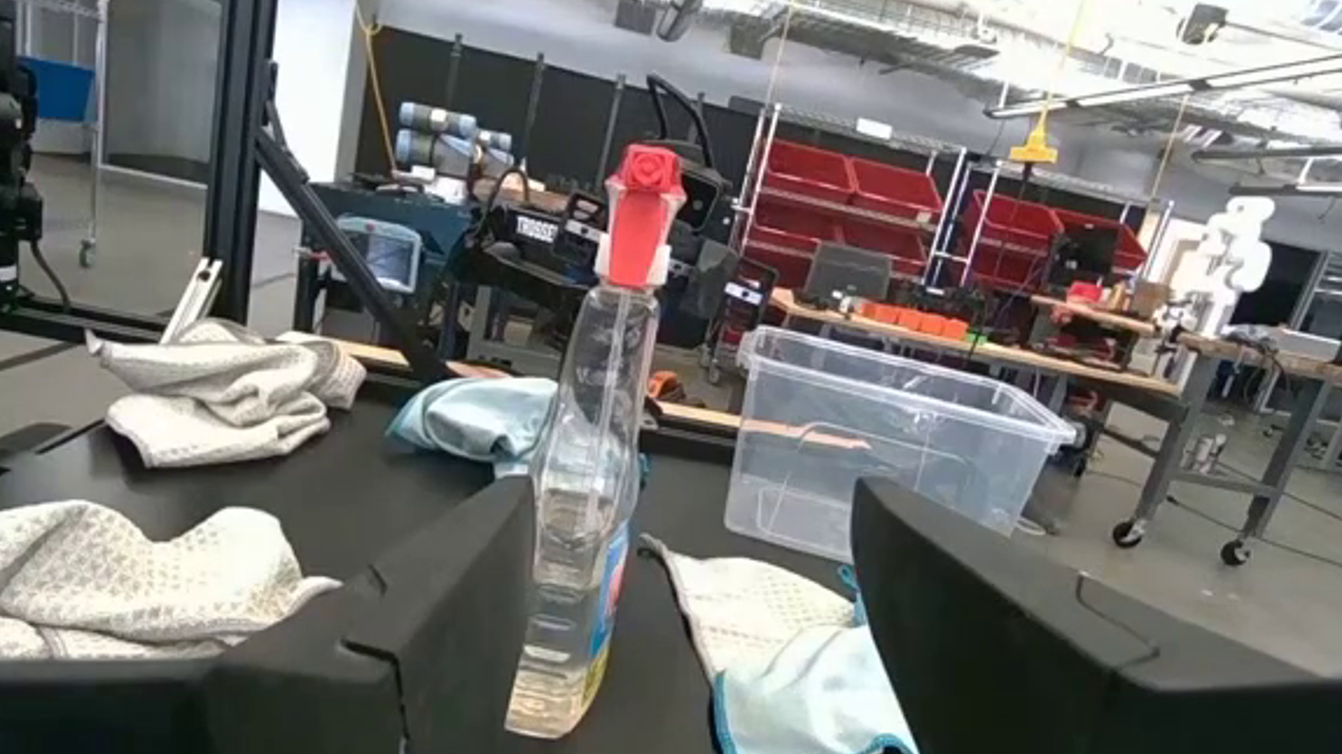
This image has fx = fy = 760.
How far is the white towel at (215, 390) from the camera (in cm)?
60.2
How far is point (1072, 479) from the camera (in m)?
4.177
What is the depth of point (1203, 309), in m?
3.240
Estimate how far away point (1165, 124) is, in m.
5.199
